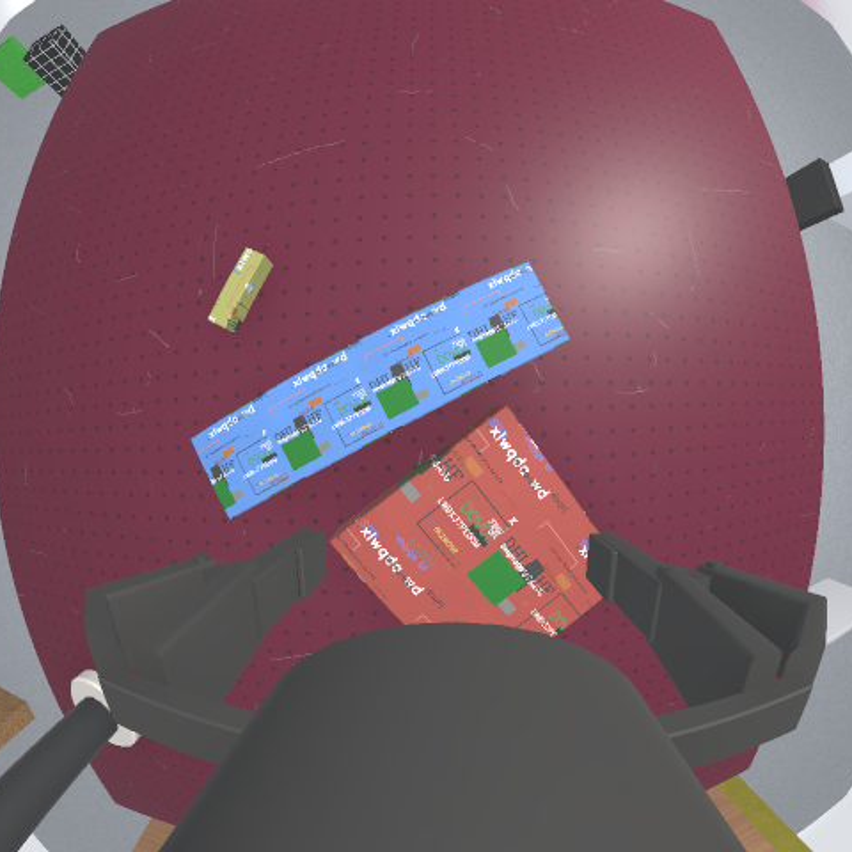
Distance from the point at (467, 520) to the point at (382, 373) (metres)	0.102
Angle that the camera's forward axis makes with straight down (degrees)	2
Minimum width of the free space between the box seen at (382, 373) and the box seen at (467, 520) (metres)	0.017
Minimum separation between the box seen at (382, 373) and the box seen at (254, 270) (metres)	0.065
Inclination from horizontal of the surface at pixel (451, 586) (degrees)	0
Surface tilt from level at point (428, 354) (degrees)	0
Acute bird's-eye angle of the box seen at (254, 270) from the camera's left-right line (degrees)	64
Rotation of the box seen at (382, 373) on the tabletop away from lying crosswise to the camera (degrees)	28
